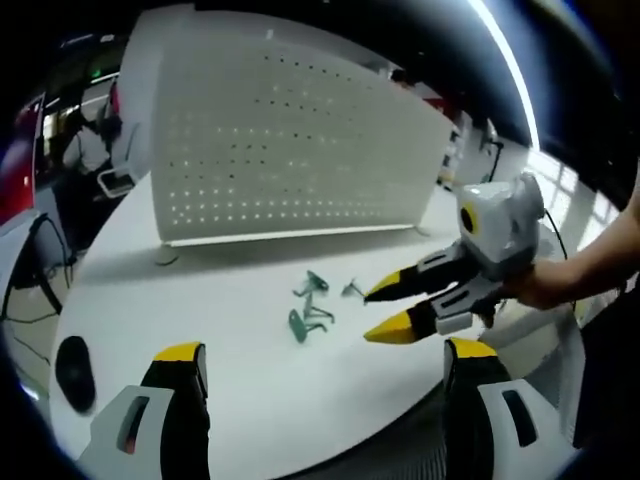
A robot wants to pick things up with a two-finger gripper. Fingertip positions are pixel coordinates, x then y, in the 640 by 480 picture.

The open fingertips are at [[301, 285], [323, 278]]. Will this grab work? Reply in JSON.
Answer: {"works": true}

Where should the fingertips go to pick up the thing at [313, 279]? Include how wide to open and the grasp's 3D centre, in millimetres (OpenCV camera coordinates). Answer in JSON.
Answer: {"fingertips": [[304, 290], [321, 276]], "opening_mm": 47, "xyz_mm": [-16, 59, 329]}

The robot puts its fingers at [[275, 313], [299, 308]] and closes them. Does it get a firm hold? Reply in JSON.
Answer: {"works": false, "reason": "slips"}

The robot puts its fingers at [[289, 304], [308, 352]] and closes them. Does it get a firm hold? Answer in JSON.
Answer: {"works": true}

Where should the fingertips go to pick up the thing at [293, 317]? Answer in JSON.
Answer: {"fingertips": [[283, 330], [308, 323]]}

